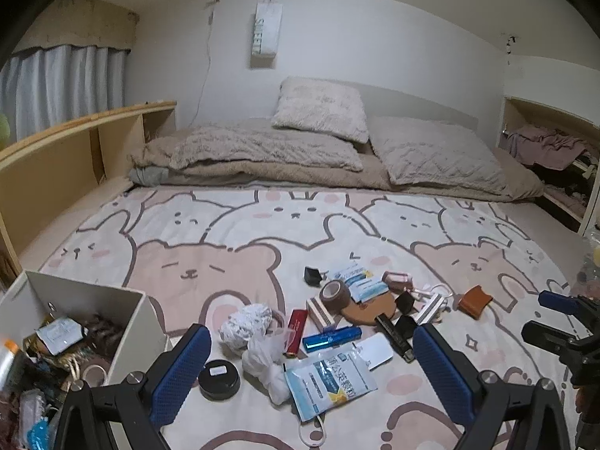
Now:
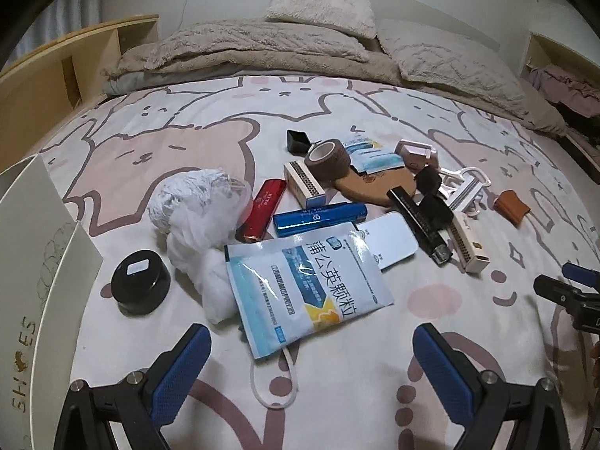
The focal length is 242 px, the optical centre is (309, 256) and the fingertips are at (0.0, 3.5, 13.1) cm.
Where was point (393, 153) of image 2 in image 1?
[381, 282]
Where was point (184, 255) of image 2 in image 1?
[258, 368]
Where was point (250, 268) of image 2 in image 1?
[297, 374]
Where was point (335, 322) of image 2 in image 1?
[344, 401]
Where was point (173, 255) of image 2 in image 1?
[248, 366]
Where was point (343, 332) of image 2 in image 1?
[349, 406]
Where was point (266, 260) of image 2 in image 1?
[305, 370]
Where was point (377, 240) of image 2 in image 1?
[367, 352]
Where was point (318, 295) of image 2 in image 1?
[334, 387]
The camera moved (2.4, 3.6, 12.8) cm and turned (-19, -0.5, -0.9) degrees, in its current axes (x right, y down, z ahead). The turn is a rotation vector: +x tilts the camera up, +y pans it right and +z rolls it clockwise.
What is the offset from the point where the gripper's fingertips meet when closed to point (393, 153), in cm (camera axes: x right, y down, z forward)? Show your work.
Same point in image 1: (381, 282)
Lens distortion: too large to triangulate
Depth by eye: about 25.5 cm
Right of the camera: about 9.9 cm
Down from the camera: about -12.1 cm
From the fingertips = (right, down, depth) - fingertips = (9.9, -12.1, 25.5) - (0.0, 3.5, 13.1) = (9.9, -15.6, 12.4) cm
Between the fingers? no
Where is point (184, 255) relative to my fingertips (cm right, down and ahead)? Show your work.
Same point in image 1: (258, 368)
Lens distortion: large, but it has little effect on this depth
With the camera's turn undone = (258, 368) rotated by (19, 0.5, 0.9) degrees = (264, 280)
Shift in x = 264 - 184 = 80 px
Pixels from centre = 264 - 309 = -45 px
Depth = (focal length * move right - pixels from centre * move ahead) / shift = (242 * 2.4 - (-45) * 12.8) / 80 = (580.8 - (-576)) / 80 = 1156.8 / 80 = 14.5 cm
Right of the camera: about -8.3 cm
Down from the camera: about -0.1 cm
From the fingertips = (right, down, depth) - fingertips = (-8.3, -0.1, 14.5) - (0.0, 3.5, 13.1) = (-8.3, -3.6, 1.4) cm
Between the fingers? no
